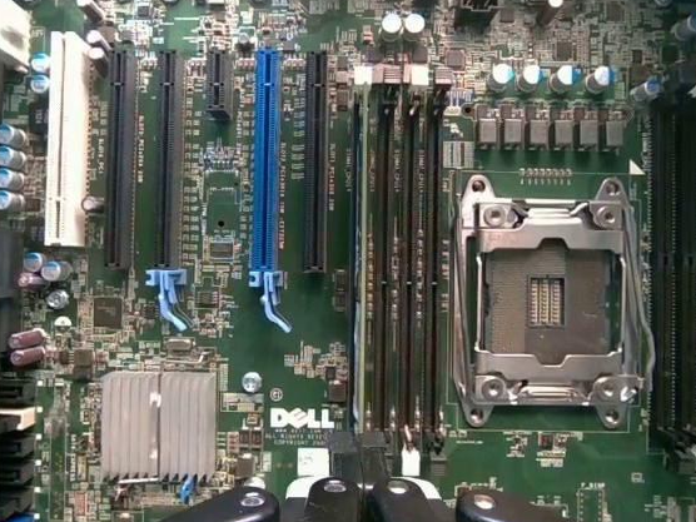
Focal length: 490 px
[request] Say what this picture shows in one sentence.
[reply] It shows a close view of a green Dell motherboard with expansion slots, memory slots, a CPU socket and a heatsink, with a gripper at the bottom edge.
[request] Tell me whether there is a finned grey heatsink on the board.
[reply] Yes, there is.
[request] I need to know if the point at 162,258 is closer than 10 centimetres to the camera.
[reply] No.
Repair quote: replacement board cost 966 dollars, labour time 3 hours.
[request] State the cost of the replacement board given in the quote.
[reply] 966 dollars
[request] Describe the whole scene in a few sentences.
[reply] A green Dell computer motherboard fills the view, with a row of white, black and blue expansion slots on the left and memory slots in the middle. A metal-framed CPU socket sits on the right, and a finned grey heatsink is at the lower left. The dark gripper fingers reach in from the bottom edge.
[request] How far away from the viewer does the CPU socket at 546,296 sit? Measure in centimeters. Round it. Write numbers in words.
[reply] Twenty-one centimetres.
